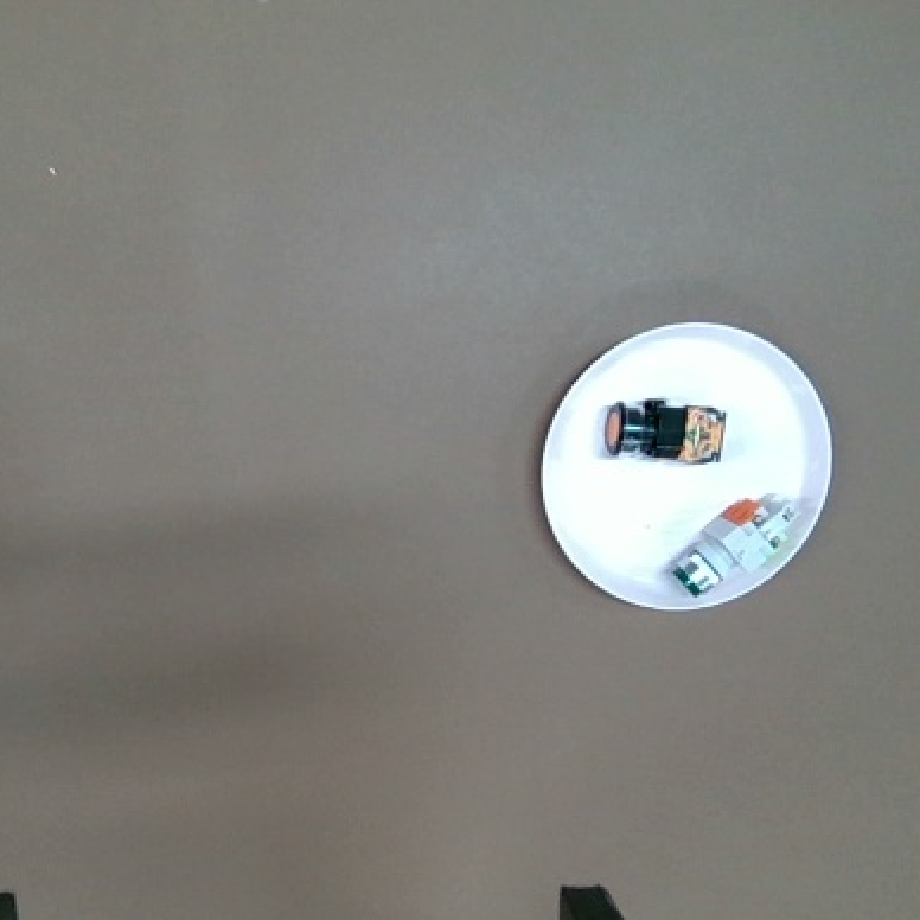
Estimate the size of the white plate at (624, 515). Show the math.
Physical span ≈ 18.4 cm
Edges: (544, 467), (831, 467)
Span in pixels = 831 - 544 = 287 px
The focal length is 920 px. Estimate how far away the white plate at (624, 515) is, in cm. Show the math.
Depth = focal length * physical span / span in pixels = 920 * 18.4 / 287 = 59.0 cm
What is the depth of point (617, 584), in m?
0.611
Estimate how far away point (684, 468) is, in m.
0.600
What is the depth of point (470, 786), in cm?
65.9
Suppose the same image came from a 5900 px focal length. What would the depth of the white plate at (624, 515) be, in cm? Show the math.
Depth = focal length * physical span / span in pixels = 5900 * 18.4 / 287 = 378.3 cm
